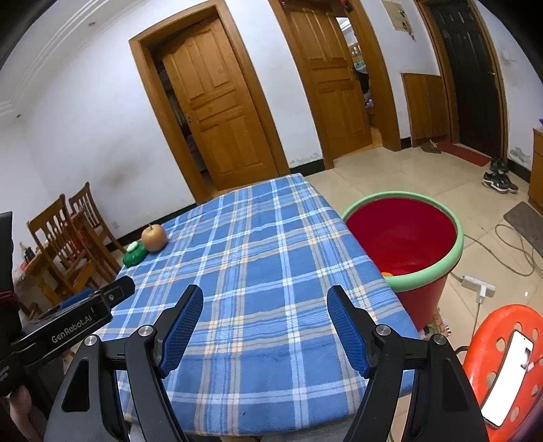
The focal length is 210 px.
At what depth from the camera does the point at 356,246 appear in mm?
284

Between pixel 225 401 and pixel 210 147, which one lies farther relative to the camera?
pixel 210 147

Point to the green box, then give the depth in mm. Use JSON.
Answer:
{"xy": [134, 254], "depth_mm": 464}

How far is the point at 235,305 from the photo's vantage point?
0.270 meters

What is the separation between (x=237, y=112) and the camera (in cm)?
184.2

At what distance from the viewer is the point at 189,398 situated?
16.7cm

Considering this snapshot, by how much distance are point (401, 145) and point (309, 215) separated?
228.5 centimetres

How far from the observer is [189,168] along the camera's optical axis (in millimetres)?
1885

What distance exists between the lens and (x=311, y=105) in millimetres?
1637

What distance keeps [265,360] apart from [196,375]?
3.36 inches

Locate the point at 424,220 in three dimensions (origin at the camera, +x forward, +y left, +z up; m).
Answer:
(0.345, -0.326, 0.025)

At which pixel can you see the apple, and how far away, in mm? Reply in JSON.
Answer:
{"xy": [155, 237], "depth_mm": 456}

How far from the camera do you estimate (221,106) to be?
1.828 meters

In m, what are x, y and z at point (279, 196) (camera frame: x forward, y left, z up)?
(0.498, -0.030, 0.088)

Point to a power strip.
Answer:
[479,286]

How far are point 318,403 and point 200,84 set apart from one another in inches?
94.81

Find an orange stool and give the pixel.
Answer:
[484,351]

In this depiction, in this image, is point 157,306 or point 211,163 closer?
point 157,306

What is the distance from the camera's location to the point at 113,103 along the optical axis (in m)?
1.347

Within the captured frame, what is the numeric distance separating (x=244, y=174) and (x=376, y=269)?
2166mm

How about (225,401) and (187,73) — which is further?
(187,73)
